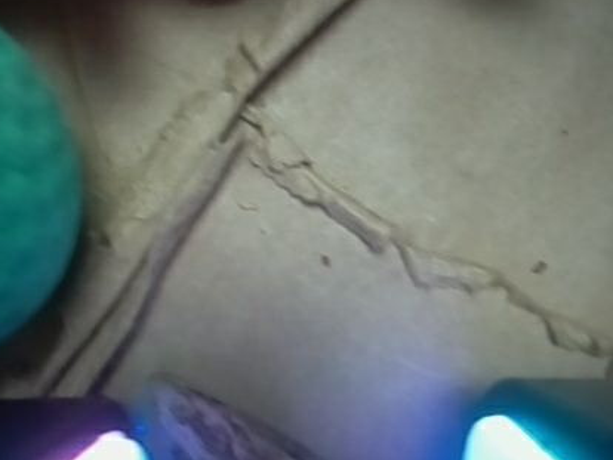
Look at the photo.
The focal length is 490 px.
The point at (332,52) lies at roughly 70 millimetres from the camera.
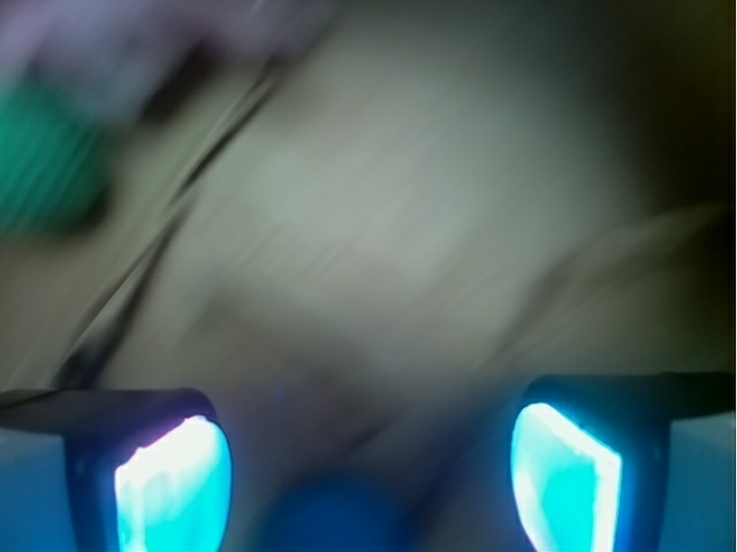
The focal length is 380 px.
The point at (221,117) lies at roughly 116 millimetres from the camera.
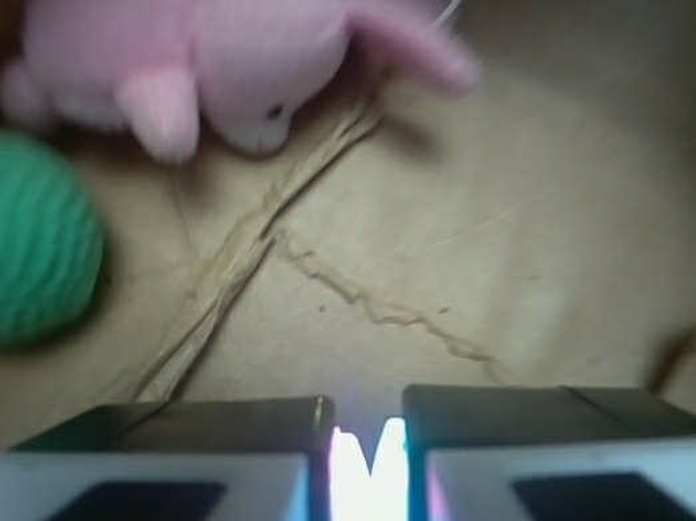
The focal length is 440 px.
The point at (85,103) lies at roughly 85 millimetres from the camera.
